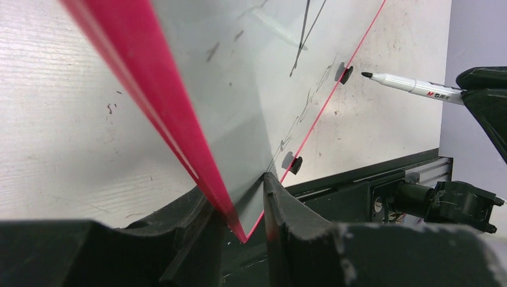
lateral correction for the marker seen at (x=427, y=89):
12.3 centimeters to the right.
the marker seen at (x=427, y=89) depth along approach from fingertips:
5.9 centimeters.
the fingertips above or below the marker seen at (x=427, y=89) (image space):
Below.
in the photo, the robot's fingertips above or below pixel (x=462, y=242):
Above.
